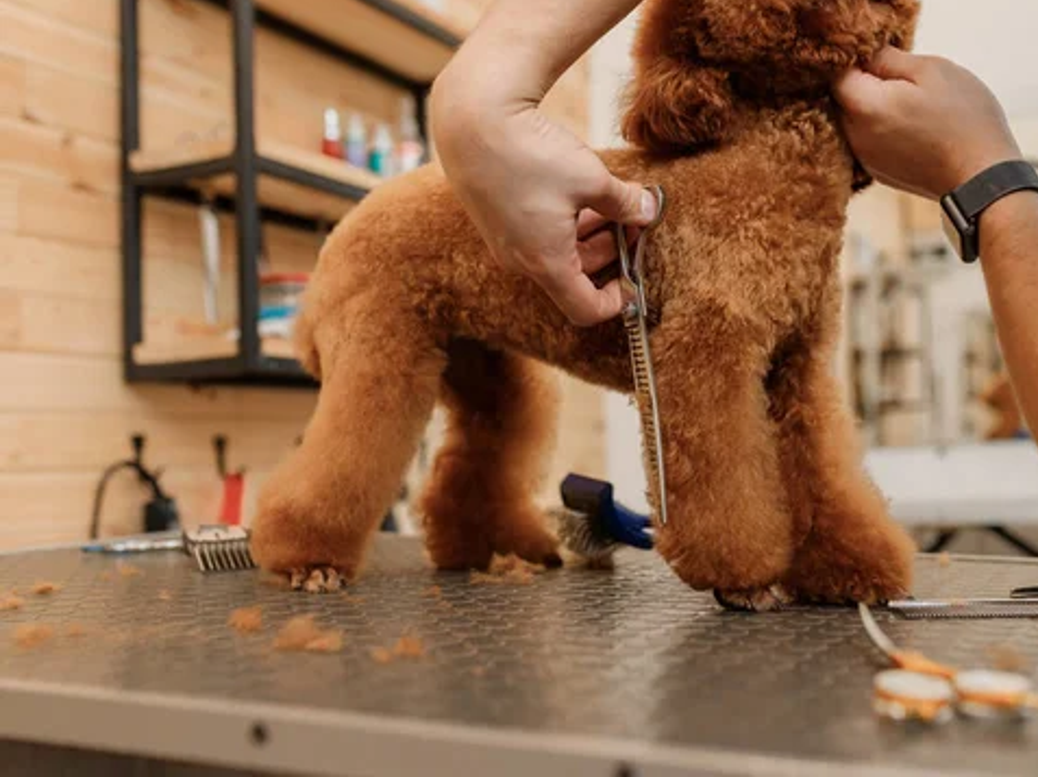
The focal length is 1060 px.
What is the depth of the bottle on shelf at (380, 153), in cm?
200.4
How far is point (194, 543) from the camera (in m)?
1.111
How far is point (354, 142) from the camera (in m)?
1.963
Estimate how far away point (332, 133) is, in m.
1.931
